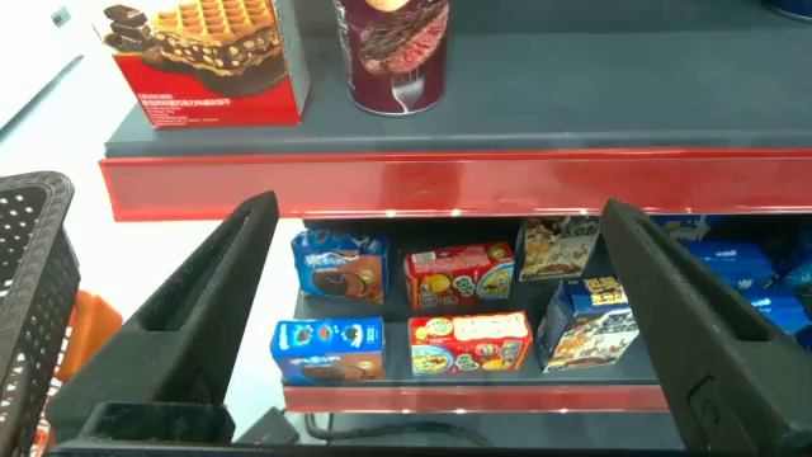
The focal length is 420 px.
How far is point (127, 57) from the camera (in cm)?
21.9
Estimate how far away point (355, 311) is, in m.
0.59
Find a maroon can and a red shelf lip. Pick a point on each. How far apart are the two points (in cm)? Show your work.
Maroon can: at (393, 31), depth: about 21.8 cm
Red shelf lip: at (669, 179), depth: about 24.0 cm
Difference across the image: about 17.6 cm
Depth difference = 24.0 - 21.8 = 2.2 cm
Distance = sqrt(difference across the image^2 + depth difference^2) = sqrt(17.6^2 + 2.2^2) = 17.7 cm
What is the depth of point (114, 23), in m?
0.21
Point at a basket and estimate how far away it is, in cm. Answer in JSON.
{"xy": [38, 259], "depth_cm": 25.3}
